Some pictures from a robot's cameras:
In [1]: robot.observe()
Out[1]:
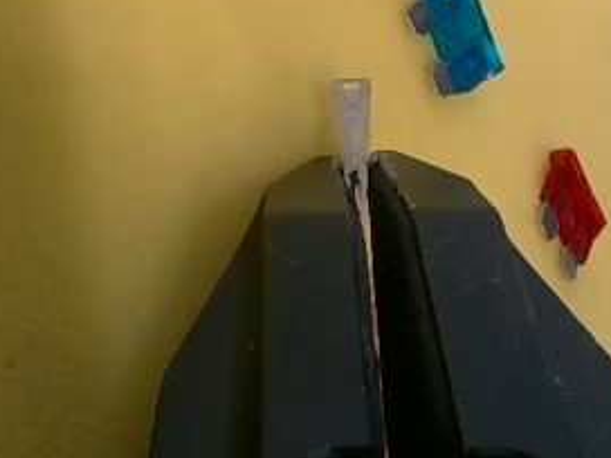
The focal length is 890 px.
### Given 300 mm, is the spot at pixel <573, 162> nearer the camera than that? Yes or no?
Yes

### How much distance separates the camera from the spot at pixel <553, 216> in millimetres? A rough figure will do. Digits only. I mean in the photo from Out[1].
162

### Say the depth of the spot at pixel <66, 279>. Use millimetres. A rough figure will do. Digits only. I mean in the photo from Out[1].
77

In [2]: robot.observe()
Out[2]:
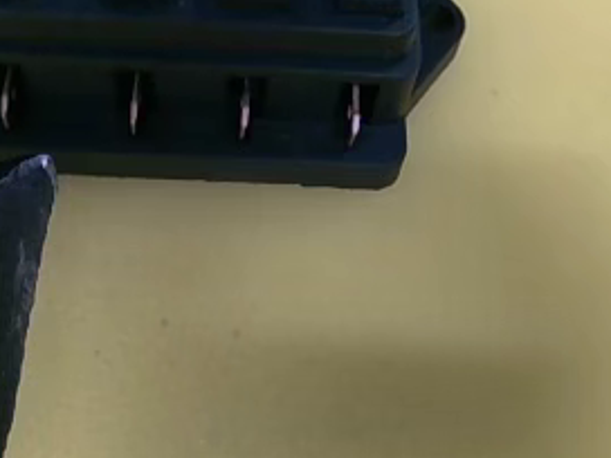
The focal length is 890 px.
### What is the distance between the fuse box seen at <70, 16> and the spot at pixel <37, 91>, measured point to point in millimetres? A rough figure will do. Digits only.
14

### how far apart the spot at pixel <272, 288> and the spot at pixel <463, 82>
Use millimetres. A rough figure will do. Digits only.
45

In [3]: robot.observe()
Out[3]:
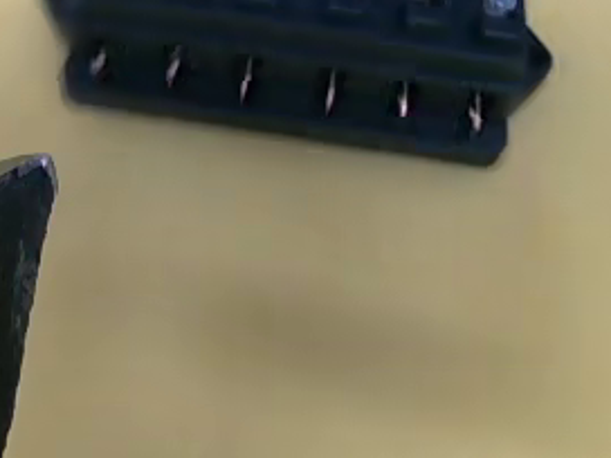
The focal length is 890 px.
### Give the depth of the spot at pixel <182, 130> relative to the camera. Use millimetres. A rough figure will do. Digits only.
177

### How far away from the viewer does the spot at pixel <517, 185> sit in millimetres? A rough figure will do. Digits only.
180

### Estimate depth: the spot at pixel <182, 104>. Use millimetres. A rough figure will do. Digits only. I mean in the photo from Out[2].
117

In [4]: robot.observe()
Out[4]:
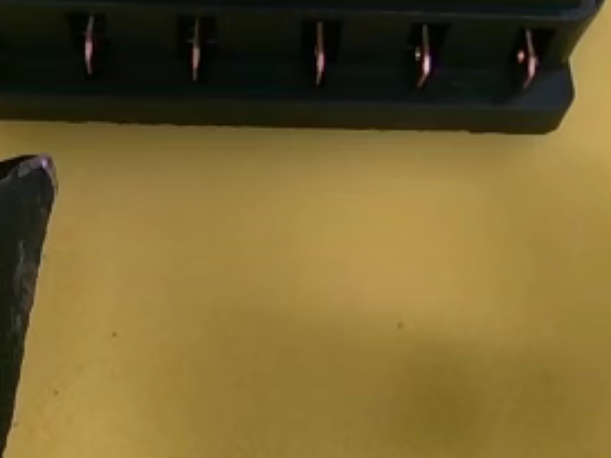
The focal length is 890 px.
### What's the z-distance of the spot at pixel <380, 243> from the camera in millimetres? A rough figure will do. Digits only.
123

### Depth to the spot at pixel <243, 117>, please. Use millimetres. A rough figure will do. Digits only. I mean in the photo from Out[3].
171

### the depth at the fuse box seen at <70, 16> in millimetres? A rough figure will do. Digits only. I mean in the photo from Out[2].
103

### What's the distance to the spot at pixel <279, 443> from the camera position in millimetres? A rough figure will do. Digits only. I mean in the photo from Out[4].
113

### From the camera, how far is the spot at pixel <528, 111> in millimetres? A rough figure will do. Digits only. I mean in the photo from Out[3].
187

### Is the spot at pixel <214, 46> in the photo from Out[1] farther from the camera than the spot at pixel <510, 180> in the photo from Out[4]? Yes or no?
No

